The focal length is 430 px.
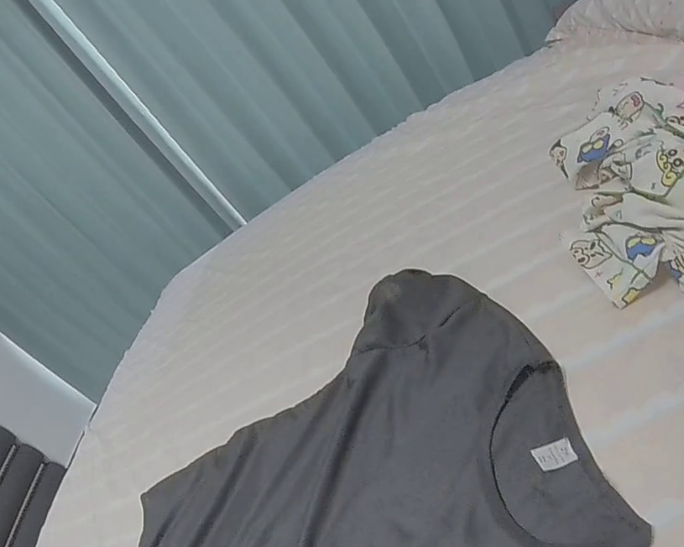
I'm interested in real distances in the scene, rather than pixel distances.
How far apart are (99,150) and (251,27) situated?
0.77m

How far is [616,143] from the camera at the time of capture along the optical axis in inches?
17.26

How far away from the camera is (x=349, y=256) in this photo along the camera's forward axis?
2.546 ft

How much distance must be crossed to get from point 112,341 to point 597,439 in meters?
2.46

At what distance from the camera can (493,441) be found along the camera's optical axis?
32.2cm

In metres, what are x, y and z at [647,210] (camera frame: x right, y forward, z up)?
(0.284, 0.362, 0.074)

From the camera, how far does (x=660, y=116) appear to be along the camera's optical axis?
387mm

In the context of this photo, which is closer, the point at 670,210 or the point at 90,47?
the point at 670,210

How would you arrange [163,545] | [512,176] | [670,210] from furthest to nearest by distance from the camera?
[512,176]
[163,545]
[670,210]

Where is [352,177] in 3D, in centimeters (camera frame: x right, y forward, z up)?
(2.6, 115.5, 25.0)

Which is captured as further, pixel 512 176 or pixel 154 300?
pixel 154 300

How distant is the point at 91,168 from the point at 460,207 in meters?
1.67

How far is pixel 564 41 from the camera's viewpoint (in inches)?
42.99

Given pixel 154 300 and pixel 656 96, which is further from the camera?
pixel 154 300

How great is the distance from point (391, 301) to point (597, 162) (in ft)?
0.97

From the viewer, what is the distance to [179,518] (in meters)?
0.50

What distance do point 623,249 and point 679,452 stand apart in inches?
8.02

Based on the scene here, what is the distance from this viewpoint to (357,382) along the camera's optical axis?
46.4 centimetres

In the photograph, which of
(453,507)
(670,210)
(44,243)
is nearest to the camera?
(453,507)

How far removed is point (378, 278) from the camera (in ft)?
2.15

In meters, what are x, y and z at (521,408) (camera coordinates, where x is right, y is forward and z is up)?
(0.150, 0.331, -0.108)

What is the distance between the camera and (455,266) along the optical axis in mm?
555

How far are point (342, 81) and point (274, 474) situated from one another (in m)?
1.45
